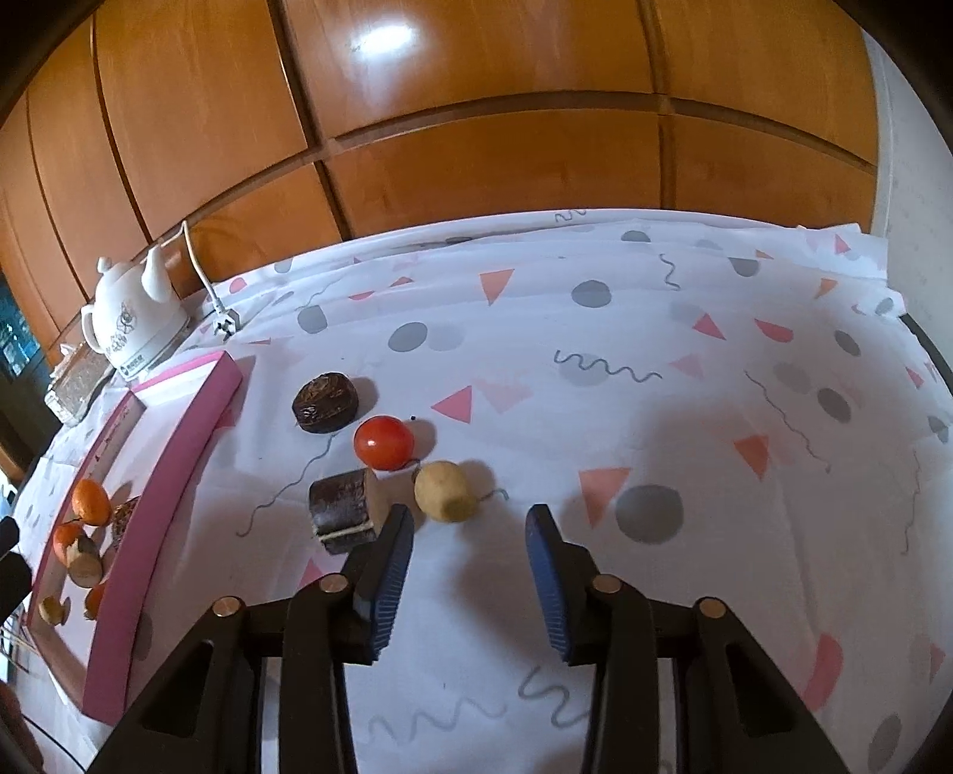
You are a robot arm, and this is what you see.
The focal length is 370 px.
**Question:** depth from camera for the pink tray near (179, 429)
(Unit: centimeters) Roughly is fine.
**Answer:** 19 centimeters or so.

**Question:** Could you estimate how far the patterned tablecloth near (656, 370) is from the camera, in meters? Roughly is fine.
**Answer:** About 0.20 meters.

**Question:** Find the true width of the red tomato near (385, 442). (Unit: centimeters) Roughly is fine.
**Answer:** That'd be about 3 centimeters.

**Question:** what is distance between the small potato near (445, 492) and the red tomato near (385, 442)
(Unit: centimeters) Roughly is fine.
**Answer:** About 5 centimeters apart.

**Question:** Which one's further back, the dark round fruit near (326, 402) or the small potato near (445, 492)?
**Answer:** The dark round fruit is farther.

